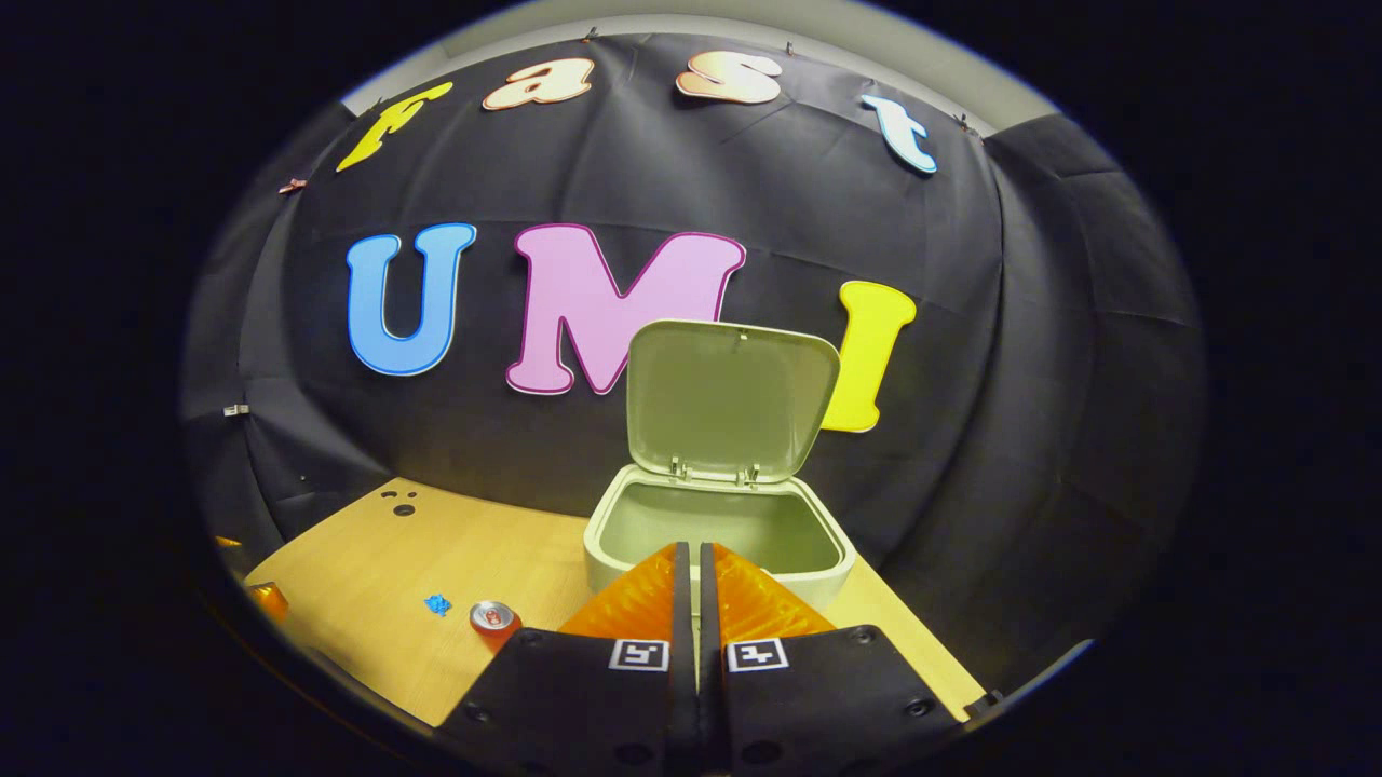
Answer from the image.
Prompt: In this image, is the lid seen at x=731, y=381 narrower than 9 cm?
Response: no

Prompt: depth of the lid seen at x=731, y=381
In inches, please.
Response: It's 11.9 in away.

